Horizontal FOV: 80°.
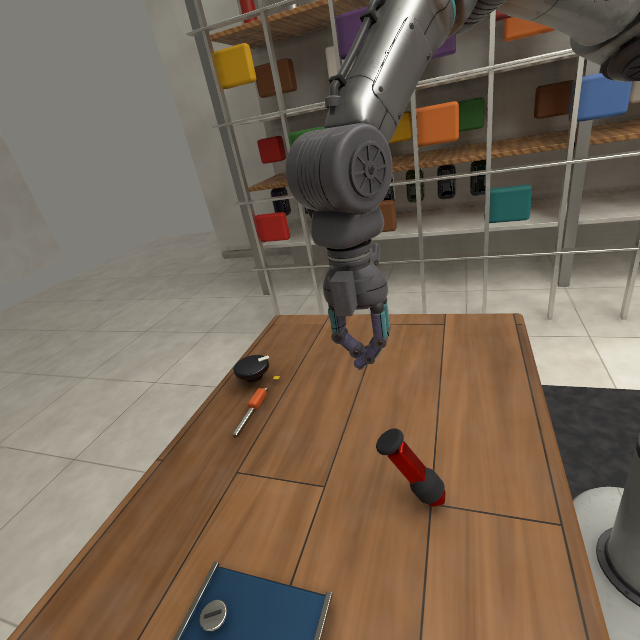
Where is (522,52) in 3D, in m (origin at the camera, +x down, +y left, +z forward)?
(-1.749, -1.324, 2.490)

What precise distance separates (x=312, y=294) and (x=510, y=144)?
1.720m

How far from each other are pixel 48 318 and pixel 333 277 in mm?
4341

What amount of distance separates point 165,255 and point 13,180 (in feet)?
8.383

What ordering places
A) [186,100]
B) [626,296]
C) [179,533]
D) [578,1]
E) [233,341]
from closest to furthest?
[578,1]
[179,533]
[626,296]
[233,341]
[186,100]

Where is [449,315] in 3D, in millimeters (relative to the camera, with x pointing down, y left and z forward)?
(-10, -294, 864)

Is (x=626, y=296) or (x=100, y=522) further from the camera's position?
(x=626, y=296)

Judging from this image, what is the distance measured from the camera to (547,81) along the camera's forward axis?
252.3cm

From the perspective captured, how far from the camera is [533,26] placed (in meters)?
2.182

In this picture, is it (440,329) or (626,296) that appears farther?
(626,296)

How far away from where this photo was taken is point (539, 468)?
489mm

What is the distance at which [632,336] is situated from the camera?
193.6 centimetres

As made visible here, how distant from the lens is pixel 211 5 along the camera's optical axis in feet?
10.741

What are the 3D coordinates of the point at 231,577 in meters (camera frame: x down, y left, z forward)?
(0.288, 0.099, 0.426)

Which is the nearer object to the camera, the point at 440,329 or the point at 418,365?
the point at 418,365

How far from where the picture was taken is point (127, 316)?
11.166 feet

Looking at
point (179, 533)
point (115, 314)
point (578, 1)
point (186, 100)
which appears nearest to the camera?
point (578, 1)

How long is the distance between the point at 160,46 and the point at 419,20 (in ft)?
14.226

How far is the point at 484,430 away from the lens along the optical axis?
558mm

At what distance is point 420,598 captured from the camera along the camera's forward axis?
0.385m

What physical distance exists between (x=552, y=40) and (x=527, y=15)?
2857 mm

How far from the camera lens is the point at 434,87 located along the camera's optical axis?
2729 mm

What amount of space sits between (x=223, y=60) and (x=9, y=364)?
2.719 m
